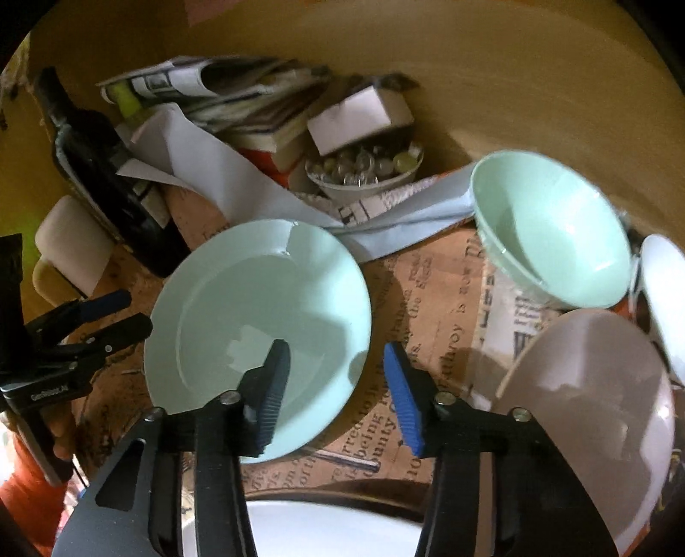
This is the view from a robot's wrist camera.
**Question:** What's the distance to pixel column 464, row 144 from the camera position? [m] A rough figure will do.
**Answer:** The depth is 0.20 m.

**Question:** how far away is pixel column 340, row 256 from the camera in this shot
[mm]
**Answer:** Somewhere near 179 mm.

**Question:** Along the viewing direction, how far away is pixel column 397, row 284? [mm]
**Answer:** Roughly 181 mm.

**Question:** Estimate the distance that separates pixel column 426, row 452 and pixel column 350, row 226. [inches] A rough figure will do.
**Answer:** approx 7 in

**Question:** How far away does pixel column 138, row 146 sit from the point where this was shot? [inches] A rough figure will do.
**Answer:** About 6 in.

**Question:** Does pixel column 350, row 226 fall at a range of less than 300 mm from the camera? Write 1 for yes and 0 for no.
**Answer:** 1

